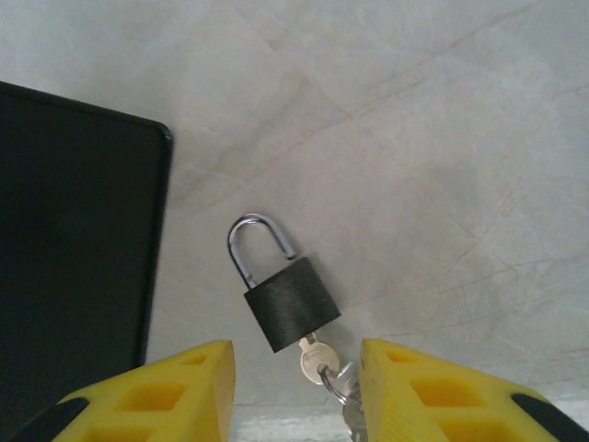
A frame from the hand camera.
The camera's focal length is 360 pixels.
To be level with the padlock, the gripper must still advance 51 mm.
To be level with the shackle, the gripper must still advance 80 mm.
The arm's lateral step to align the jaws with the shackle is 19 mm to the left.
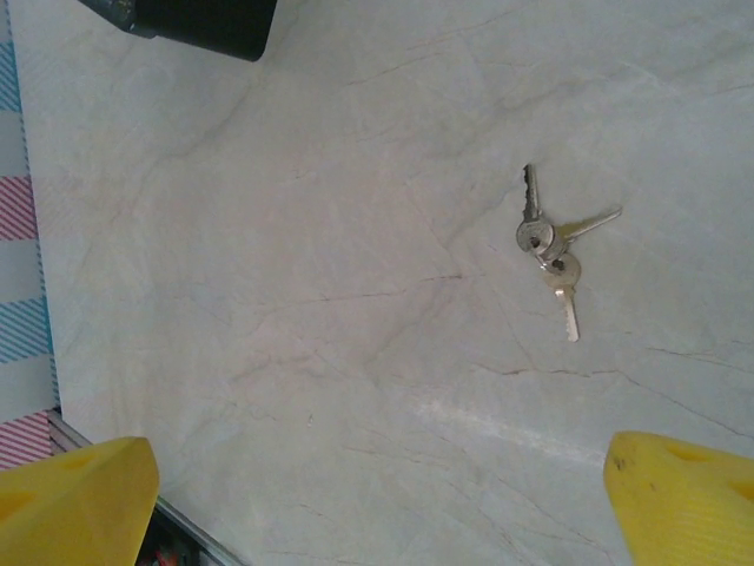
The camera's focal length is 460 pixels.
To be level with the key at (x=563, y=276), the gripper must still advance 117 mm.
The arm's lateral step to align the jaws with the key at (x=563, y=276) is 83 mm to the right.
